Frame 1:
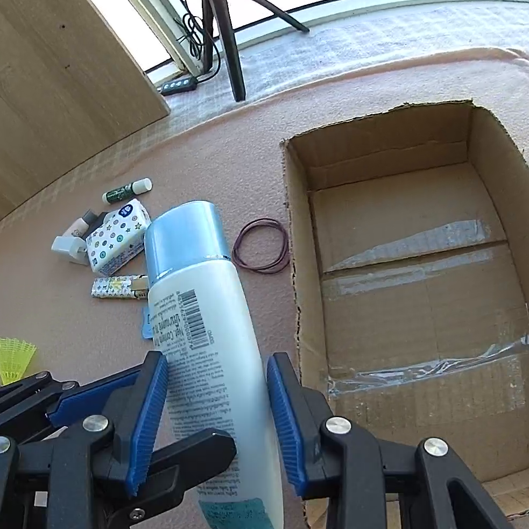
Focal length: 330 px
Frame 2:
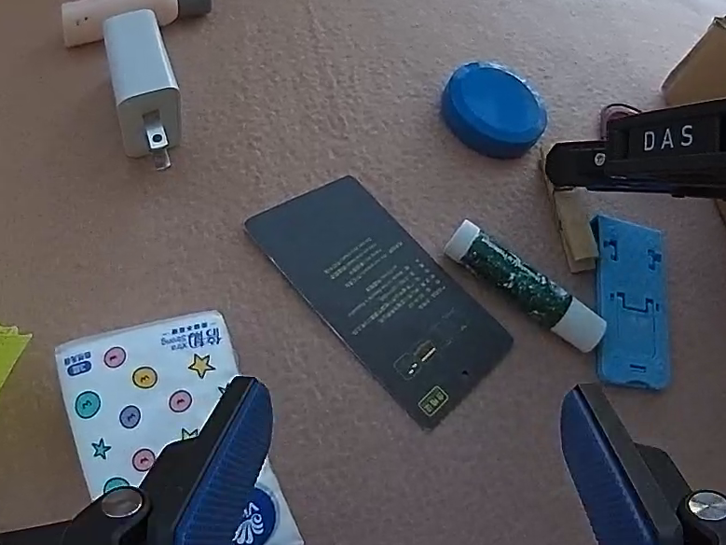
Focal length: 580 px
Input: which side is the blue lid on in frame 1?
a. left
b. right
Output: a
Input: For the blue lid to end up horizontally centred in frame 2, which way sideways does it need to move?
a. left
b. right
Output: a
